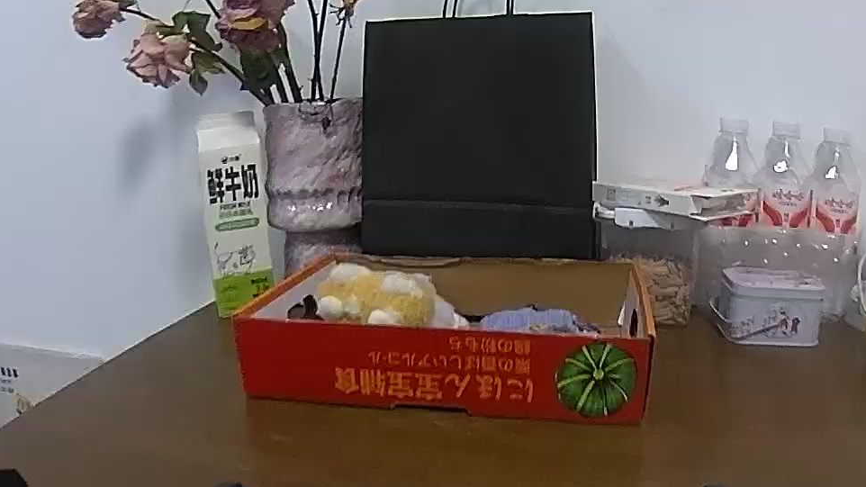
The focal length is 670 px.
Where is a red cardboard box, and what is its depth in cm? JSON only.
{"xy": [500, 374], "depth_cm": 48.7}
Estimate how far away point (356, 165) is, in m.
0.72
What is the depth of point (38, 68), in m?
0.89
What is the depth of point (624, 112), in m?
0.73
